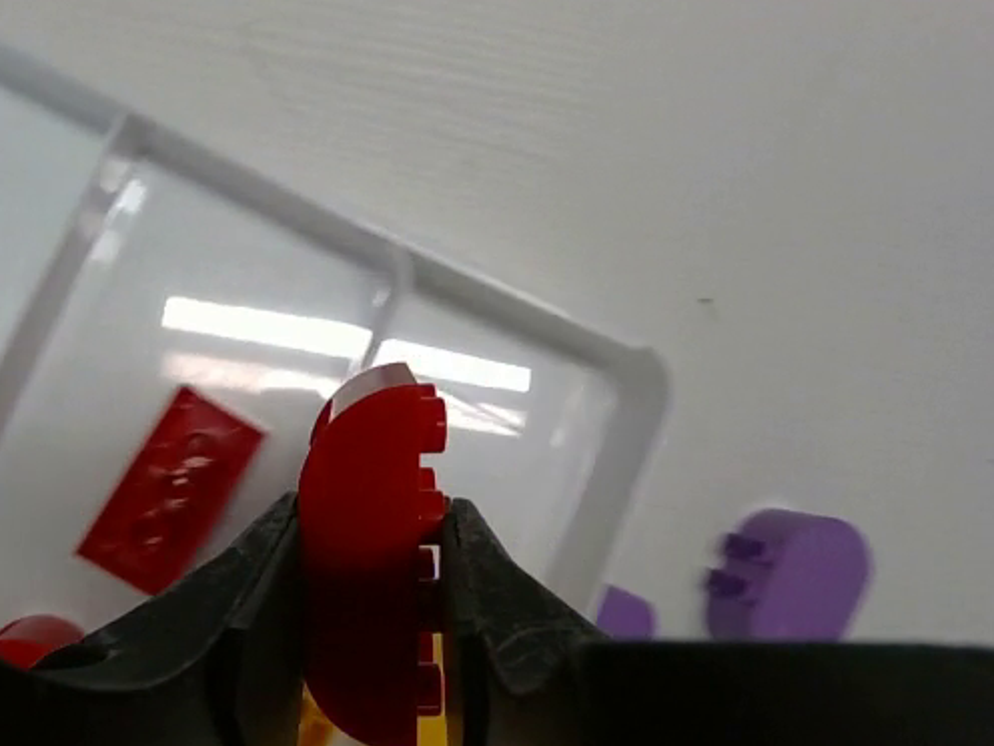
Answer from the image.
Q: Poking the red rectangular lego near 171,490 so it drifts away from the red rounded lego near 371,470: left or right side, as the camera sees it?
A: right
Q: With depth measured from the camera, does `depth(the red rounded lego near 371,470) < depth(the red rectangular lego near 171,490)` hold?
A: yes
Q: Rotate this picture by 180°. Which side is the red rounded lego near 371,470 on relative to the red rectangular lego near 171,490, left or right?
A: left
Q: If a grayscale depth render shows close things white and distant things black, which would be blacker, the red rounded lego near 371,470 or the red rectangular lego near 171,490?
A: the red rectangular lego
